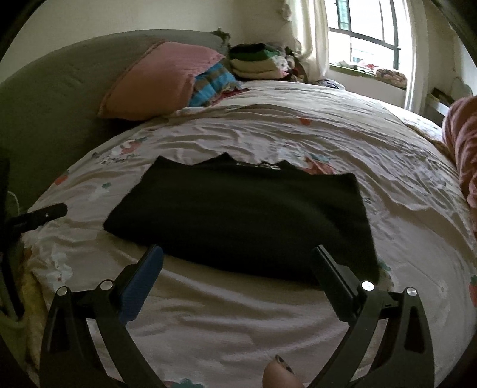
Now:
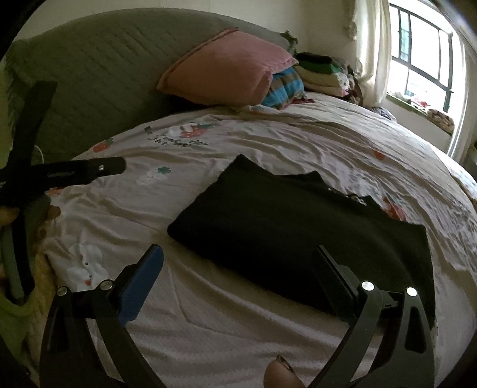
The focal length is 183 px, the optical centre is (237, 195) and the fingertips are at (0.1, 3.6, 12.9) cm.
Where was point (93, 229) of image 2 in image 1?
[60, 241]
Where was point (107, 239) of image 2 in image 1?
[68, 245]
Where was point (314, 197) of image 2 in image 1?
[222, 175]
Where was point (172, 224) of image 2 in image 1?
[105, 223]
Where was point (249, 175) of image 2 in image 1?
[163, 171]
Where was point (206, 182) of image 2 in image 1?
[135, 186]
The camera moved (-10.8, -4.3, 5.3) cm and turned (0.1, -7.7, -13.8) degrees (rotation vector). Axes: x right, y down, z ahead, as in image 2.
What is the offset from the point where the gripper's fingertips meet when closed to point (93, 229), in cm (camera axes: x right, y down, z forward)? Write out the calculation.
Same point in image 1: (60, 241)
Lens distortion: too large to triangulate
Depth by eye ≈ 21.8 cm
Right of the camera ≈ -22.6 cm
Down from the camera ≈ 5.3 cm
Offset = (right, down, depth) − fingertips = (-22.6, 5.3, 21.8) − (0.1, 3.6, 12.9) = (-22.7, 1.7, 8.9) cm
Between the fingers? no
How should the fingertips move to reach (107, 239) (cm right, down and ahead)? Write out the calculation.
Same point in image 1: (68, 245)
Lens distortion: too large to triangulate
Depth by eye ≈ 21.3 cm
Right of the camera ≈ -19.0 cm
Down from the camera ≈ 6.4 cm
Offset = (right, down, depth) − fingertips = (-19.0, 6.4, 21.3) − (0.1, 3.6, 12.9) = (-19.1, 2.8, 8.4) cm
Between the fingers? no
